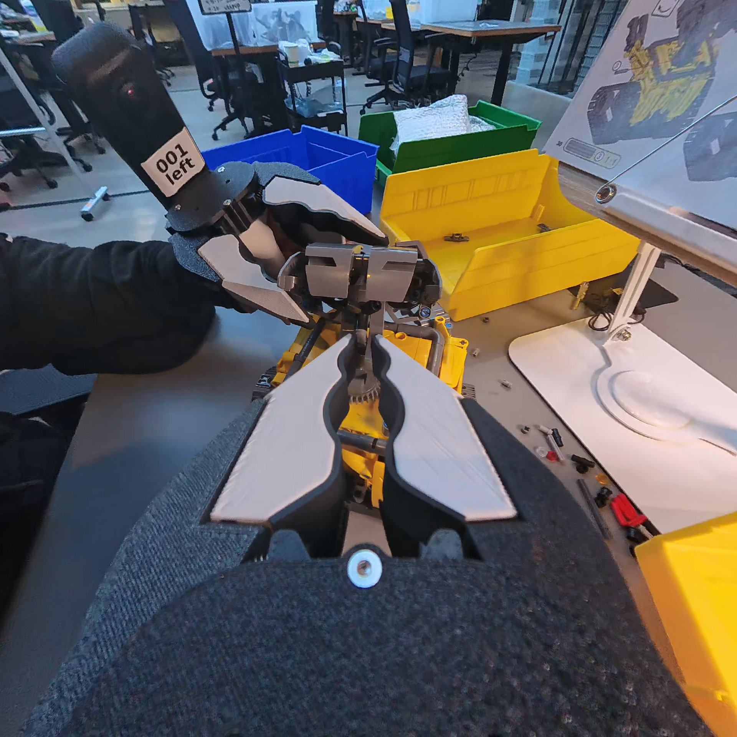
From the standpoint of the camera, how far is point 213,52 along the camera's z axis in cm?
198.5

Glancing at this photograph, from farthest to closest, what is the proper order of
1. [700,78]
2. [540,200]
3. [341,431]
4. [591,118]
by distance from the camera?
[540,200] → [591,118] → [700,78] → [341,431]

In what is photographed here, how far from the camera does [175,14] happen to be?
267.1 cm

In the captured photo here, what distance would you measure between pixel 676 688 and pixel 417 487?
0.147 feet

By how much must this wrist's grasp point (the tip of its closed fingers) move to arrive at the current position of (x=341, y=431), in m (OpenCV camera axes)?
(-0.014, 0.047, 0.006)

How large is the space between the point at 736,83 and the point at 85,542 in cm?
51.0

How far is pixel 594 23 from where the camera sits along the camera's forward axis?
3.741 m

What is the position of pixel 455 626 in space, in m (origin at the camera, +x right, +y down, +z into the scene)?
(0.013, 0.038, 0.045)

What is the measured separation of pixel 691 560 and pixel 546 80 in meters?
6.332

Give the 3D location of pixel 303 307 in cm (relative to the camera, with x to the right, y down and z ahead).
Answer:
(-3.6, -3.4, 17.3)

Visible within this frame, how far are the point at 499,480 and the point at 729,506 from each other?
29.6 cm

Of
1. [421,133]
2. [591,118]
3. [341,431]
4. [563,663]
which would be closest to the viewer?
[563,663]

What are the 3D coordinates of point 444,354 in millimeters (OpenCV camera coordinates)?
(49, -9, 199)

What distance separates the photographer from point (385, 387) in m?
0.105

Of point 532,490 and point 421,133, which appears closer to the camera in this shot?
point 532,490

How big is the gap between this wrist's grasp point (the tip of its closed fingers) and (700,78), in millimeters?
251

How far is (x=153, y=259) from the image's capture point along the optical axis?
0.290 metres

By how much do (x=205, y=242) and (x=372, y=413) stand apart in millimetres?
161

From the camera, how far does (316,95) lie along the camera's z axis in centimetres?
224.6

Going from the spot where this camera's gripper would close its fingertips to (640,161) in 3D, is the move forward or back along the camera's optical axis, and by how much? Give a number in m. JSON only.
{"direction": "forward", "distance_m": 0.041}

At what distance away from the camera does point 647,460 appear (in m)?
0.254

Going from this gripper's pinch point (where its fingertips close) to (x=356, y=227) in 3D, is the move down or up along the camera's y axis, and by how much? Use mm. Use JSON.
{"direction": "up", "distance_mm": 68}

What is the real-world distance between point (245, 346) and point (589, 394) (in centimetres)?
36.7

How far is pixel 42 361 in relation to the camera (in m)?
0.322

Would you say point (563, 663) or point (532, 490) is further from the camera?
point (532, 490)

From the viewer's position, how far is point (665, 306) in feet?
1.247

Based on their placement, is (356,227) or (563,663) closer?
(563,663)
